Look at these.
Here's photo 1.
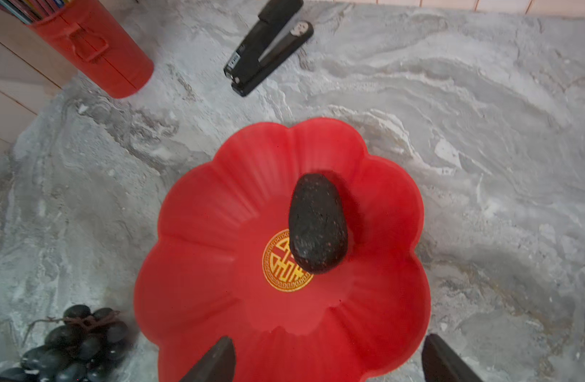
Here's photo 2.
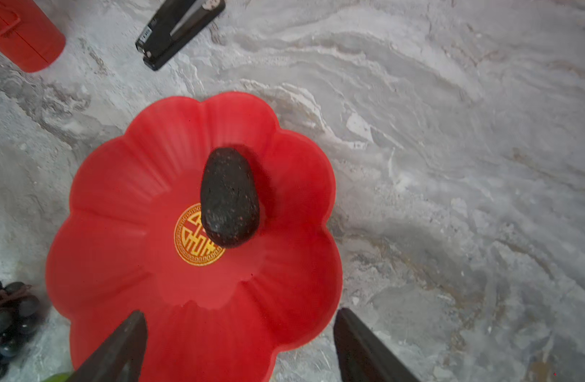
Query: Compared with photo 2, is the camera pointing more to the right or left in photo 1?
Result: left
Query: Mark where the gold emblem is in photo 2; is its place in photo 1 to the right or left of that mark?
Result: right
